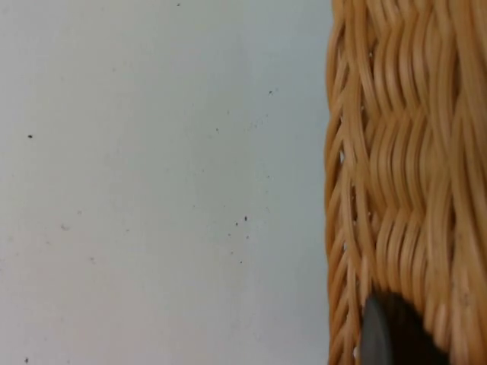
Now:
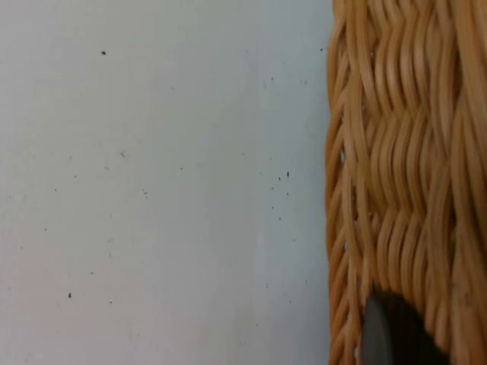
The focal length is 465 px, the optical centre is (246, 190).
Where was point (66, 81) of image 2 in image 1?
[10, 160]
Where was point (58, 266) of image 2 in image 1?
[17, 331]
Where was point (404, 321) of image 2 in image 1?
on the gripper
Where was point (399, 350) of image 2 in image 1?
on the gripper
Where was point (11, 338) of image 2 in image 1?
out of view
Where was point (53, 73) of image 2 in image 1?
out of view
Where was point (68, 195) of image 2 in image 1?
[20, 265]
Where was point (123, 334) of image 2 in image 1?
out of view
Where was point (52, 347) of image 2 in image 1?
out of view
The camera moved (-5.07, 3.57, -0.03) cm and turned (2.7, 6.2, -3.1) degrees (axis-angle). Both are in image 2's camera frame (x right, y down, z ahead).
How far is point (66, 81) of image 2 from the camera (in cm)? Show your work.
In image 1: (10, 160)
Lens distortion: small
Corrected for the turn = (10, 160) rotated by (-2.7, -6.2, 3.1) degrees = (-55, 166)
Shift in x = -55 − 66 = -121 px
Pixels from centre = -55 − 246 = -301 px
Depth = (focal length × move right − pixels from centre × move ahead) ÷ shift = (465 × (-5.07) − (-301) × (-0.03)) ÷ (-121) = (-2357.55 − 9.03) ÷ (-121) = -2366.58 ÷ (-121) = 19.6 cm
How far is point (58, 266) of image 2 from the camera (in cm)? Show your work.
In image 1: (17, 331)
Lens distortion: small
Corrected for the turn = (17, 331) rotated by (-2.7, -6.2, 3.1) degrees = (-62, 350)
Shift in x = -62 − 58 = -120 px
Pixels from centre = -62 − 246 = -308 px
Depth = (focal length × move right − pixels from centre × move ahead) ÷ shift = (465 × (-5.07) − (-308) × (-0.03)) ÷ (-120) = (-2357.55 − 9.24) ÷ (-120) = -2366.79 ÷ (-120) = 19.7 cm
